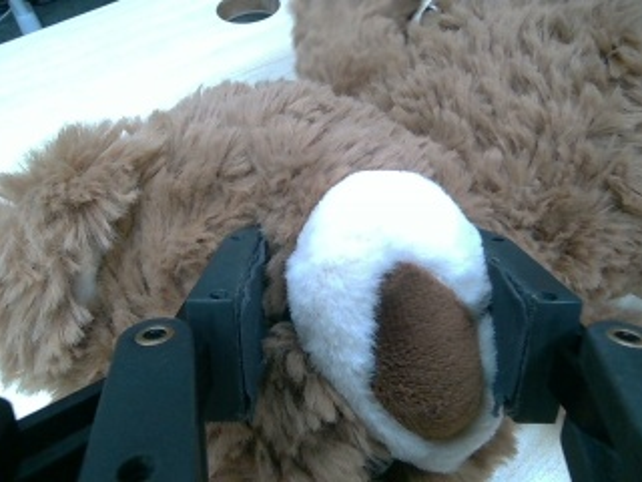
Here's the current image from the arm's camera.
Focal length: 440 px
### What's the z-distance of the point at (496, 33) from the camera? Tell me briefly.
Estimated at 0.141m.

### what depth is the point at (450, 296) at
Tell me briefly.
Somewhere near 0.073m.

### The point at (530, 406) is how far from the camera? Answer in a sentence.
It's roughly 0.070m from the lens.

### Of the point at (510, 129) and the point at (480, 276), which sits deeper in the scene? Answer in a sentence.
The point at (510, 129) is the farther one.

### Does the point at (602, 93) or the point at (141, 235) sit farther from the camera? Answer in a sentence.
The point at (602, 93), it's more distant.

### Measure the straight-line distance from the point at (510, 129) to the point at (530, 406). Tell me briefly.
Estimated: 0.086m.

